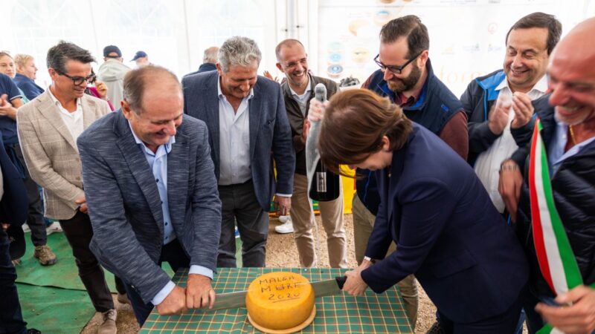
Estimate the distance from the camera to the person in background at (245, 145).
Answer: 8.0 ft
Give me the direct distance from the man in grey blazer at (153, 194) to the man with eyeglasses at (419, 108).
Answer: 4.1 ft
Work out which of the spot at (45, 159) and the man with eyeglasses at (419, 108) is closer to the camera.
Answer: the man with eyeglasses at (419, 108)
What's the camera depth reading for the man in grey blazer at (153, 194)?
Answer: 5.7 ft
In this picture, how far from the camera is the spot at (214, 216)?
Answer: 6.2 ft
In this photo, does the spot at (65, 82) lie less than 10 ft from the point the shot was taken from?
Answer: yes
